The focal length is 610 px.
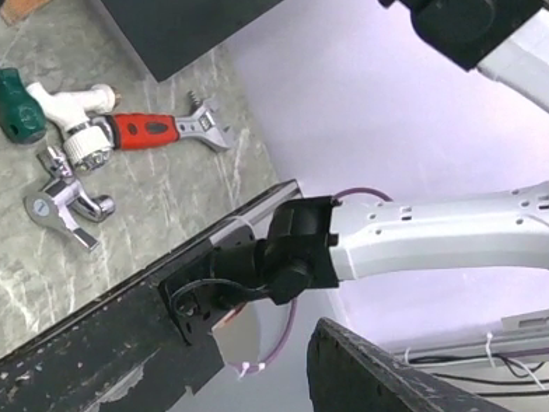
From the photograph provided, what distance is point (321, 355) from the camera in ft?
0.450

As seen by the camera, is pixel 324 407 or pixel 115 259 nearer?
pixel 324 407

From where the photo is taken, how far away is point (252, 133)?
849 millimetres

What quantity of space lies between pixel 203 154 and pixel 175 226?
122 millimetres

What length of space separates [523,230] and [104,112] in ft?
1.214

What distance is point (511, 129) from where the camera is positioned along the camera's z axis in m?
0.805

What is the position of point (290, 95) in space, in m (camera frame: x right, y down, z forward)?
(0.018, -0.153, 0.884)

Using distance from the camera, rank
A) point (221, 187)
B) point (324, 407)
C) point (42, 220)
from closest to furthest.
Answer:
point (324, 407) → point (42, 220) → point (221, 187)

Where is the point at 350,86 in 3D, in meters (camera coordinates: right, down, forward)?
(0.096, -0.158, 0.855)

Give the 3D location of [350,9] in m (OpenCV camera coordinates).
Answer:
(0.092, -0.250, 0.827)

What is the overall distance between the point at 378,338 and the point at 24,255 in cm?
62.3

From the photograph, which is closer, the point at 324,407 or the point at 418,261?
the point at 324,407

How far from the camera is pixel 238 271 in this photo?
617 mm

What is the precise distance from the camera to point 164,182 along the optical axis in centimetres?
63.7

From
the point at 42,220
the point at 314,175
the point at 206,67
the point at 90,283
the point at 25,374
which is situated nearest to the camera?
the point at 25,374

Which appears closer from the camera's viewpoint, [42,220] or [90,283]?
[42,220]

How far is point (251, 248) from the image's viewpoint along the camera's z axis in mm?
623

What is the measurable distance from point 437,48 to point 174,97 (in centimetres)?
36.1

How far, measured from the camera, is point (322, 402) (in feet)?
0.448

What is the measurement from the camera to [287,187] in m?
0.890

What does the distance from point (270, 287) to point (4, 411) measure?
0.911 feet

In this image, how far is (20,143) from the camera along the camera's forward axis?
46.0cm

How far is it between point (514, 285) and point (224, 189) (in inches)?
16.10
